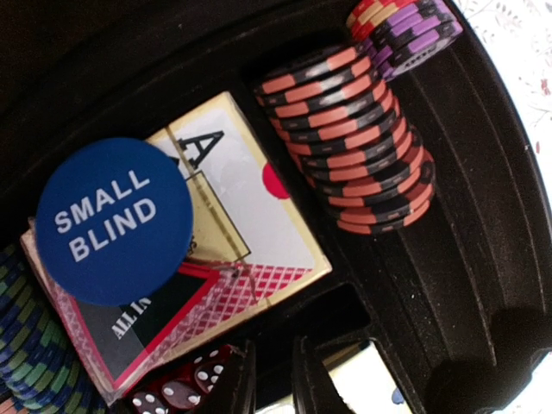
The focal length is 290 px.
<question>Camera-to-red dice at (185, 384) range? Use inches. Number only.</question>
<answer>3.5</answer>
<question>quick q: point (285, 33) under 5 in from the cam?</question>
<answer>Yes.</answer>
<question>Please compare point (224, 310) and point (435, 120) and say which is nearer to the camera.</question>
<answer>point (224, 310)</answer>
<question>Compute the depth of point (181, 317) in camera coordinates. Use inches. Number only.</question>
<answer>3.2</answer>
<question>Looking at this photo, what's the depth of point (266, 34)? Use inches. Number only.</question>
<answer>3.1</answer>
